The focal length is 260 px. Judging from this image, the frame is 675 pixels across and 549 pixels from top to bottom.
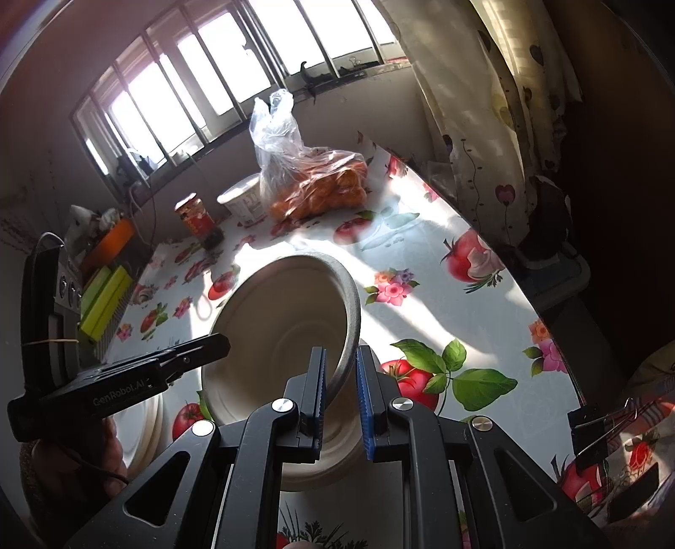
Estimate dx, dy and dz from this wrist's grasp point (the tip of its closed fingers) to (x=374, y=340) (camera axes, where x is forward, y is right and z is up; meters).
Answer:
(0.111, 0.034, -0.014)

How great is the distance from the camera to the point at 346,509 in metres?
0.14

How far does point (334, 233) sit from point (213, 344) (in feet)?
0.89

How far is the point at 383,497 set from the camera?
138 mm

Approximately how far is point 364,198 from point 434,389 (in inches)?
12.83

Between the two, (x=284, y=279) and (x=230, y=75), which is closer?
(x=284, y=279)

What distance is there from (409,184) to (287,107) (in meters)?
0.23

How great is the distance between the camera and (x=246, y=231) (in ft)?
1.81

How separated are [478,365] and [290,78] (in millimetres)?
816

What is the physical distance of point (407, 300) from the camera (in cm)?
25.6

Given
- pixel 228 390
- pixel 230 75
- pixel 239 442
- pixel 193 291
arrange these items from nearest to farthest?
pixel 239 442
pixel 228 390
pixel 193 291
pixel 230 75

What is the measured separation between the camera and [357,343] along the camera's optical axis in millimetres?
124

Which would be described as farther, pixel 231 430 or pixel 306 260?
pixel 306 260

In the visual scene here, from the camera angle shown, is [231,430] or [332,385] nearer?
[231,430]

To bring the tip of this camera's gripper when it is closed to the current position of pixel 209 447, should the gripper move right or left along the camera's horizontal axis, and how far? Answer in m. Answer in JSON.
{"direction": "left", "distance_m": 0.037}

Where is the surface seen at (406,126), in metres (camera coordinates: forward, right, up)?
(0.610, 0.195, 0.450)

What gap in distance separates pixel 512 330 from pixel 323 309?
16.1cm

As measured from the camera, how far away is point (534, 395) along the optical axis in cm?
14.1

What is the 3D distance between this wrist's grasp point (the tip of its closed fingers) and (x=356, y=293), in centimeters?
3.5

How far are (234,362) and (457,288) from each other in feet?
0.71

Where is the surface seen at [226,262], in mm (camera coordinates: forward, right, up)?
(487, -221, 49)

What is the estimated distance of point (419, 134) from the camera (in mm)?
624

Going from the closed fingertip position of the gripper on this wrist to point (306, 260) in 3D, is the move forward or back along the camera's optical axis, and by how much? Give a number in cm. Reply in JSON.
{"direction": "forward", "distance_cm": 5.0}

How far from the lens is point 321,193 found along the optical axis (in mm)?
427

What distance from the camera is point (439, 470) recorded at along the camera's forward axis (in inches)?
1.92

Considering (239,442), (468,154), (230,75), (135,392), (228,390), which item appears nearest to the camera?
(239,442)

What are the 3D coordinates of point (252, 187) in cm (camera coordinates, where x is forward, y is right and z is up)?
(50.7, -18.2, 21.2)
